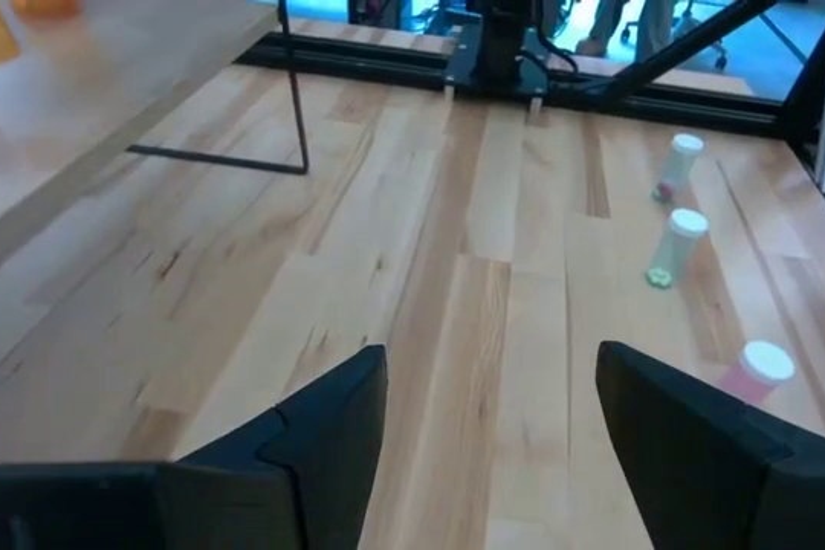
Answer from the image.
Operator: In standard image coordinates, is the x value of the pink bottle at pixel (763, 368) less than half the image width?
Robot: No
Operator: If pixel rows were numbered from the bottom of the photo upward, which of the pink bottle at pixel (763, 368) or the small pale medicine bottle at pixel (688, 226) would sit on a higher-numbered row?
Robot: The small pale medicine bottle
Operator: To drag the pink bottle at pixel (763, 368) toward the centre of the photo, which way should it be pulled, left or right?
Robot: Left
